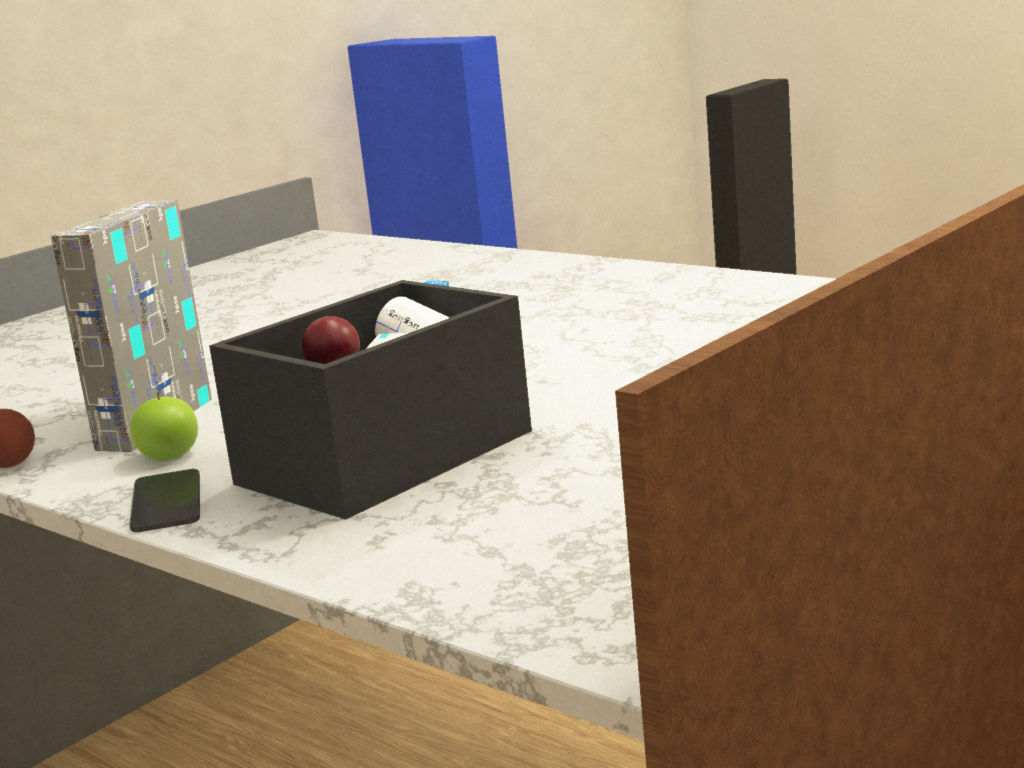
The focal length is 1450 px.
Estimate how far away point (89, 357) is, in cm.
180.8
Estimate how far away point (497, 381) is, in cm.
170.2
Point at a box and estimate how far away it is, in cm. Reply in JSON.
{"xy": [131, 316], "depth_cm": 183.1}
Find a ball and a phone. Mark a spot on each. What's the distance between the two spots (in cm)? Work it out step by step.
Ball: at (329, 340), depth ≈ 165.1 cm
Phone: at (165, 500), depth ≈ 164.2 cm
Offset across the image ≈ 25.8 cm
Depth offset = 165.1 − 164.2 = 0.9 cm
Distance = √(offset across the image² + depth offset²) = √(25.8² + 0.9²) = 25.8 cm
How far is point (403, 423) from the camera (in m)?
1.60
